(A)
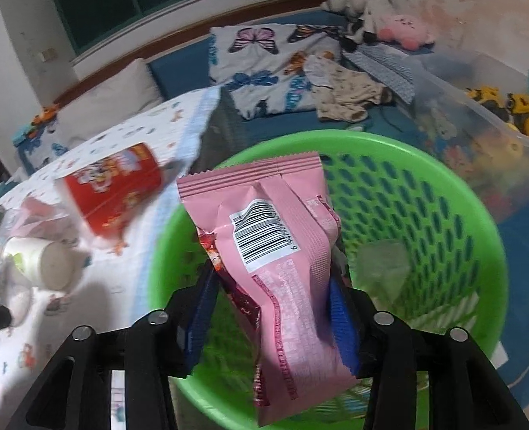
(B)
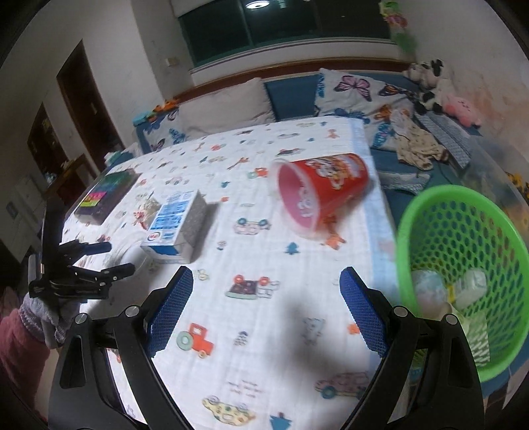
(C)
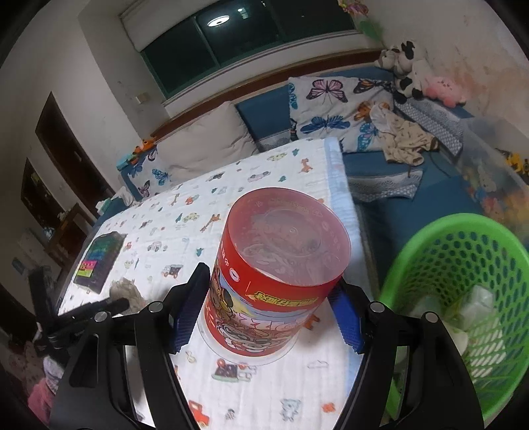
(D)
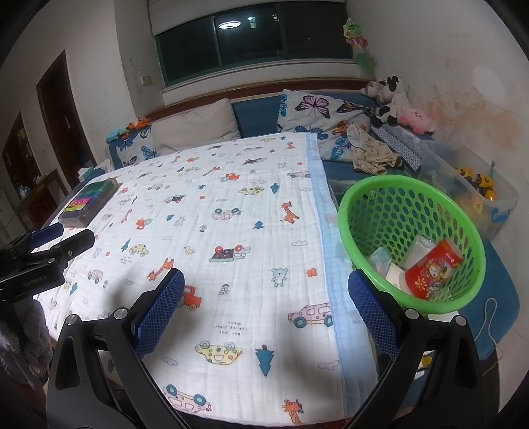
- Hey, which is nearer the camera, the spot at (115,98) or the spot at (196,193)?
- Between the spot at (115,98) and the spot at (196,193), the lens is nearest to the spot at (196,193).
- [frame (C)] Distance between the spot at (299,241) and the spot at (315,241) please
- Measured point to point, the spot at (299,241) and the spot at (315,241) are 0.9 cm apart.
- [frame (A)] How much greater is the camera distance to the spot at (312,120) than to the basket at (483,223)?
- The extra depth of the spot at (312,120) over the basket at (483,223) is 73.8 cm.
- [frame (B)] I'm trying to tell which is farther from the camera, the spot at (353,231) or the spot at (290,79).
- Checking the spot at (353,231) against the spot at (290,79), the farther from the camera turns out to be the spot at (290,79).
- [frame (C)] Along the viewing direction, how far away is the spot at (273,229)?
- The distance between the lens and the spot at (273,229) is 9.5 cm.
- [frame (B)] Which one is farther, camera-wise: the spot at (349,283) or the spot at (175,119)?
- Depth comparison of the spot at (349,283) and the spot at (175,119): the farther is the spot at (175,119).
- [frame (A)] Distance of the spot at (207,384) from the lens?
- The depth of the spot at (207,384) is 13.1 cm.
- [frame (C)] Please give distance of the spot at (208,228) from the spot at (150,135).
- The estimated distance from the spot at (150,135) to the spot at (208,228) is 163.2 cm.
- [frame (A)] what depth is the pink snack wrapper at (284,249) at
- From where the picture was taken, the pink snack wrapper at (284,249) is about 10.3 cm away.
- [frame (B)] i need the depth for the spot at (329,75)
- The picture puts the spot at (329,75) at a depth of 92.0 cm.
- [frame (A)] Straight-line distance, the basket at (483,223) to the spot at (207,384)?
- The segment joining the basket at (483,223) and the spot at (207,384) has a length of 22.0 cm.
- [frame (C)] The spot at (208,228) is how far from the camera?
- Along the camera's viewing axis, the spot at (208,228) is 38.3 cm out.
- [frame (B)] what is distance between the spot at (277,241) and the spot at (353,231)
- The Euclidean distance from the spot at (277,241) to the spot at (353,231) measures 9.2 cm.
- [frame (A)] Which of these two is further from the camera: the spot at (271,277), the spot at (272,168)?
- Out of the spot at (271,277) and the spot at (272,168), the one further from the camera is the spot at (272,168).
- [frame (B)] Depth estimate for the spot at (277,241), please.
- Looking through the camera, the spot at (277,241) is about 24.6 cm away.
